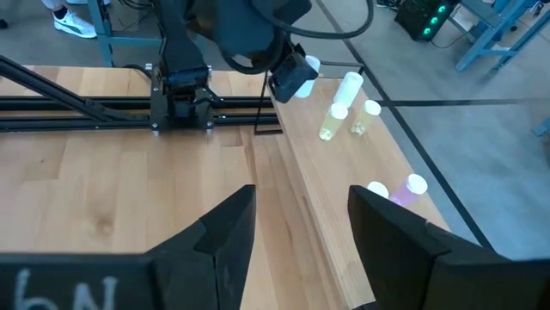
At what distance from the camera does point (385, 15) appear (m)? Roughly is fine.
Roughly 3.4 meters.
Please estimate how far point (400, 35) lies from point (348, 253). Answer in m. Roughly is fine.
Roughly 3.4 meters.
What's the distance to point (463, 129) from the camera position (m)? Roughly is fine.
Roughly 2.3 meters.
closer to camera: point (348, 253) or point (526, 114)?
Point (348, 253).
